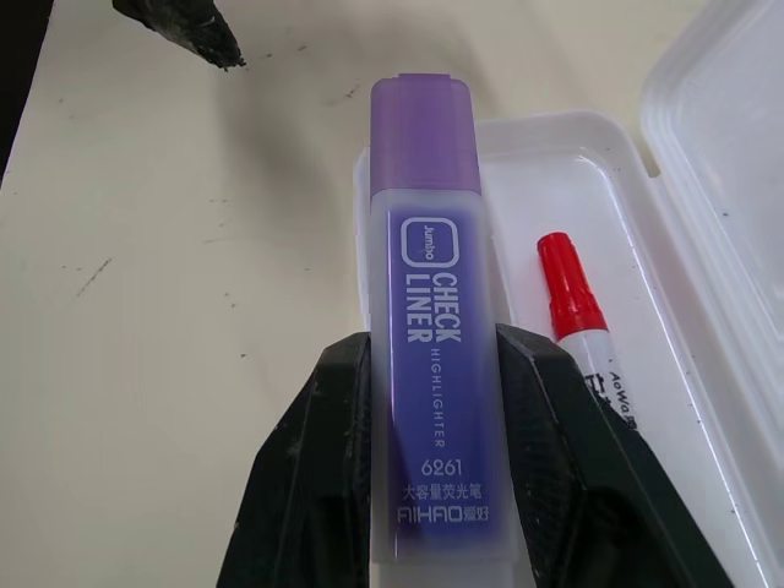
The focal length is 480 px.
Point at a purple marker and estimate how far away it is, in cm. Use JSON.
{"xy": [442, 483], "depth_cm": 8.0}
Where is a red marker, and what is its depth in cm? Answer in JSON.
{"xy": [578, 319], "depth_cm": 13.4}
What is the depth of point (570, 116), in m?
0.184
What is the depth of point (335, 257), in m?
0.163
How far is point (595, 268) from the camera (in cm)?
15.3
